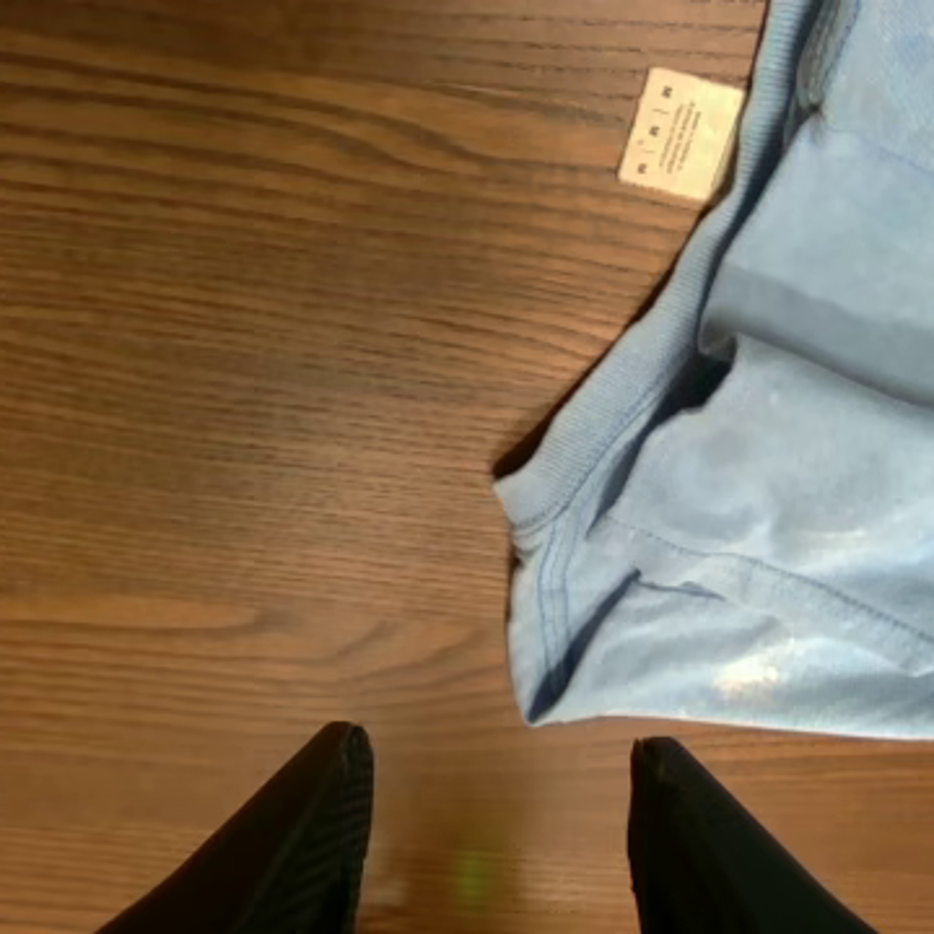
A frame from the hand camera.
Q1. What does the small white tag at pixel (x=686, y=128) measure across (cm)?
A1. 2.4 cm.

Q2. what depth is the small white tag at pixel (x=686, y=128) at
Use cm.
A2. 19.7 cm.

